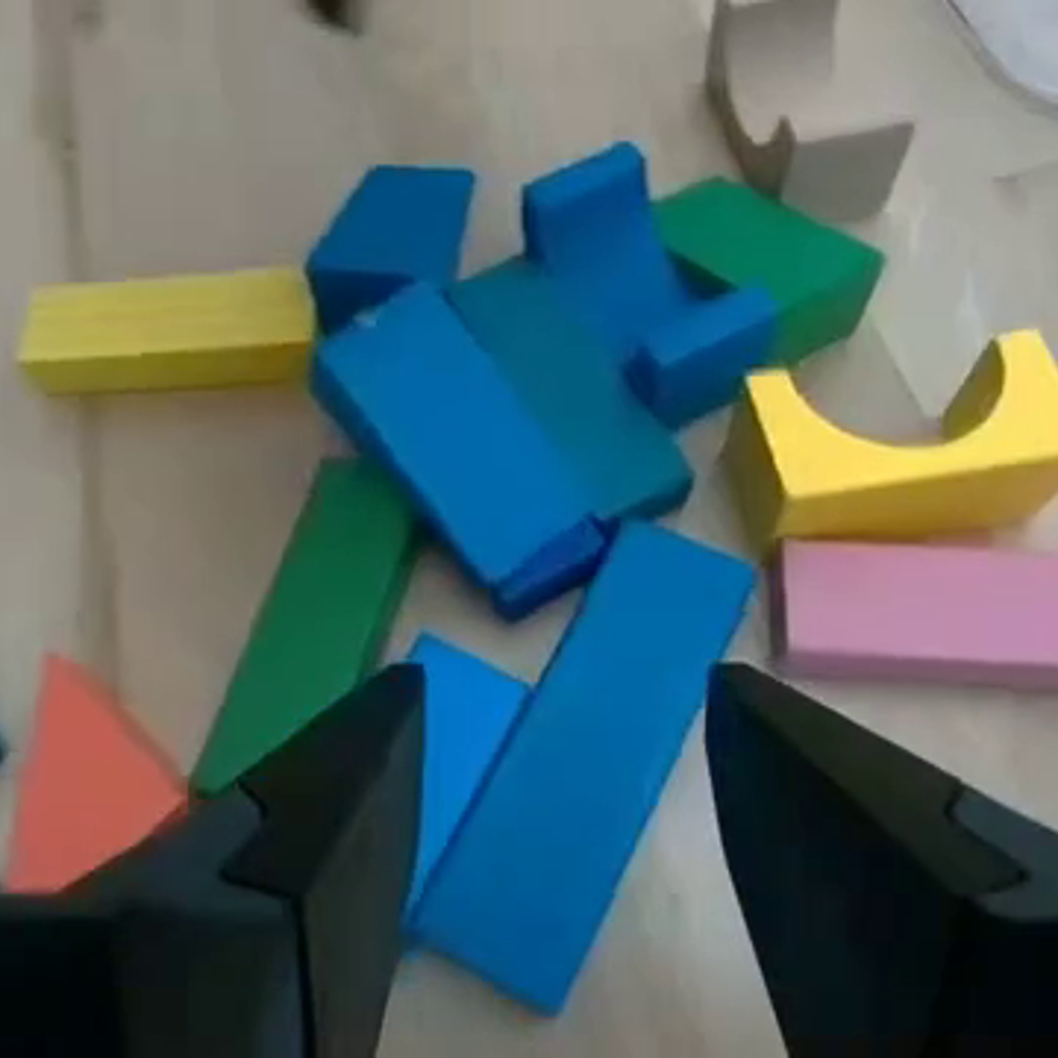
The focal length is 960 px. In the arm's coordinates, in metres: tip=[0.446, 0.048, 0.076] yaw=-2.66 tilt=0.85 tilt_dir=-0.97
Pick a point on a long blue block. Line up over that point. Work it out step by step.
Long blue block: at (580, 747)
Where the gripper would land: (593, 823)
Offset right in the picture ≈ -0.002 m
Offset up in the picture ≈ 0.014 m
Picture right, in the arm's axes = (cos(yaw), sin(yaw)) = (cos(-2.66), sin(-2.66)) = (-0.886, -0.463)
Picture up, in the arm's axes = (-sin(yaw), cos(yaw)) = (0.463, -0.886)
Move = offset right × picture right + offset up × picture up = -0.002 × (-0.886, -0.463) + 0.014 × (0.463, -0.886) = (0.008, -0.011) m
New position = tip + move = (0.446, 0.048) + (0.008, -0.011) = (0.454, 0.037) m
Length of the move = √(0.008² + (-0.011)²) = 0.014 m
Lined up before moving (within 0.02 m)? 0.014 < 0.02, so yes
